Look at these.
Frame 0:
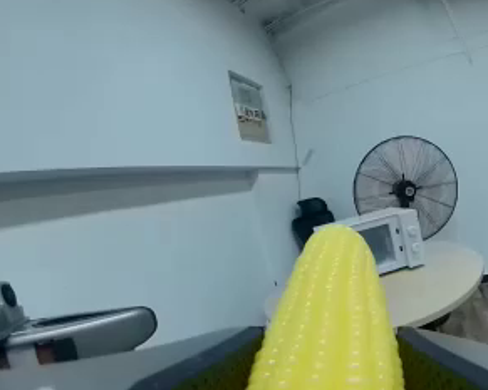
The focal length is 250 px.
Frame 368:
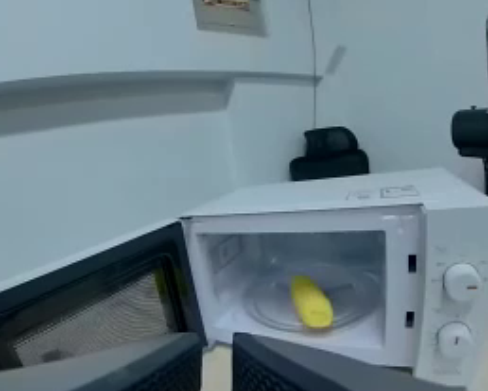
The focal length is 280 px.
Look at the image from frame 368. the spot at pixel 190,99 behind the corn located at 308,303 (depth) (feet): 3
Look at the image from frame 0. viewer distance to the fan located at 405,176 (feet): 5
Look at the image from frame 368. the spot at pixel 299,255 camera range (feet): 2
